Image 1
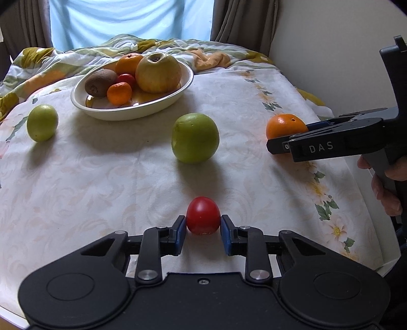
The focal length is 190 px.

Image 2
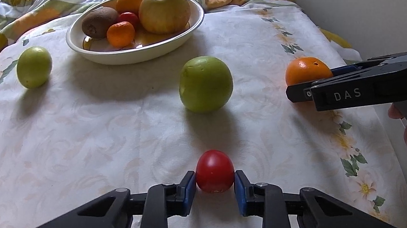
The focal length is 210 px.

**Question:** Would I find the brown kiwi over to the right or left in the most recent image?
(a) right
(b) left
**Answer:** b

